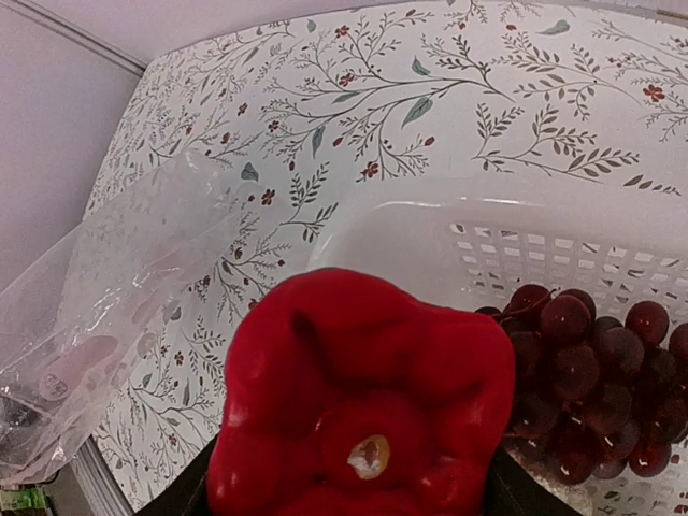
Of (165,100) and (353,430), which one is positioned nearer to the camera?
(353,430)

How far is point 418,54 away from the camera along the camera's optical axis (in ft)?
0.913

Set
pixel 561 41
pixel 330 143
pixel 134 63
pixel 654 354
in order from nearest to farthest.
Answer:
pixel 654 354
pixel 561 41
pixel 330 143
pixel 134 63

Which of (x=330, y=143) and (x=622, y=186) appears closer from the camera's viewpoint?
(x=622, y=186)

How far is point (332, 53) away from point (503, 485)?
1.240ft

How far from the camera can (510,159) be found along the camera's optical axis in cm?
22.0

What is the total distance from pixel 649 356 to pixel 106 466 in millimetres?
673

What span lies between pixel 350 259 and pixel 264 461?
0.322 feet

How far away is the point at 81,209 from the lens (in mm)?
721

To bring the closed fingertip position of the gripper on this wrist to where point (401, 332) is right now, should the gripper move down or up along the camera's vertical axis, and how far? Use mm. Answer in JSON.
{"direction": "up", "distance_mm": 37}

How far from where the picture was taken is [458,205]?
12.7 cm

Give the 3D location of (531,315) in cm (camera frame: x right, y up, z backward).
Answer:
(7.5, -2.4, -13.4)

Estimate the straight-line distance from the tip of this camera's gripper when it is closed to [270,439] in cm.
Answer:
3.8

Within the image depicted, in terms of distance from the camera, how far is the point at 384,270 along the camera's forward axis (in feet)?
0.514

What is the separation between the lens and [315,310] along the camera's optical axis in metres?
0.068

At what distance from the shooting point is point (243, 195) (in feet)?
1.166

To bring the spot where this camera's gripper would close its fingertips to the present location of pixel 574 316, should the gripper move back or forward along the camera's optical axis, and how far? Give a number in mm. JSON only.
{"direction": "forward", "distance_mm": 21}

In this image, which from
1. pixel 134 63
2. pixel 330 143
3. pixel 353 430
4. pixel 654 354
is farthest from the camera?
pixel 134 63

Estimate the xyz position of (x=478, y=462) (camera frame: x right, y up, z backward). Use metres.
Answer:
(0.028, -0.044, -0.066)

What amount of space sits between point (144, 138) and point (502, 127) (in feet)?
1.913

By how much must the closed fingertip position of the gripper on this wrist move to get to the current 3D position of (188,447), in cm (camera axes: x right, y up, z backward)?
(-16.8, -15.1, -23.4)

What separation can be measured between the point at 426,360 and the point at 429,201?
0.075 metres

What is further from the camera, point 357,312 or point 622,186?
point 622,186

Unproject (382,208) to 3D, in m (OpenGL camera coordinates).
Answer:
(0.014, 0.019, -0.143)

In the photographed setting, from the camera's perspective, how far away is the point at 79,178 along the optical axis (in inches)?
27.47

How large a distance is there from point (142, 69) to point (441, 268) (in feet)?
2.956

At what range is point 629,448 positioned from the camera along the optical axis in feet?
0.320
